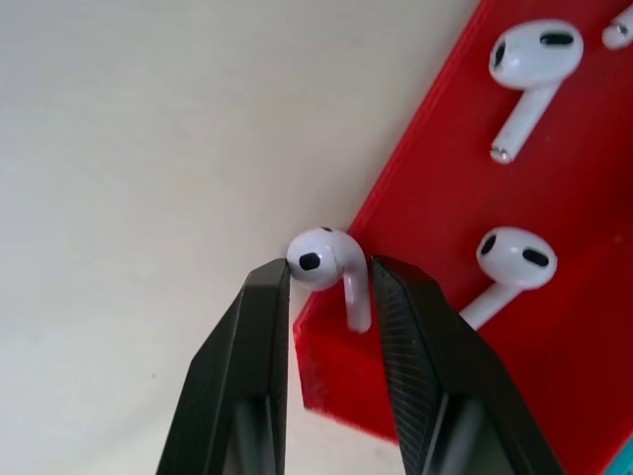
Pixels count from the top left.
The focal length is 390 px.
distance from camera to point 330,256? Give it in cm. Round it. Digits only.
9
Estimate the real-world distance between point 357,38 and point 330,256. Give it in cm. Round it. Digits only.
6
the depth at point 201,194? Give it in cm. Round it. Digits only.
11
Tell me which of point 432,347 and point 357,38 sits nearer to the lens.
point 432,347
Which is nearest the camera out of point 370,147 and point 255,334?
point 255,334
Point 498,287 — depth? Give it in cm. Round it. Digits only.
11
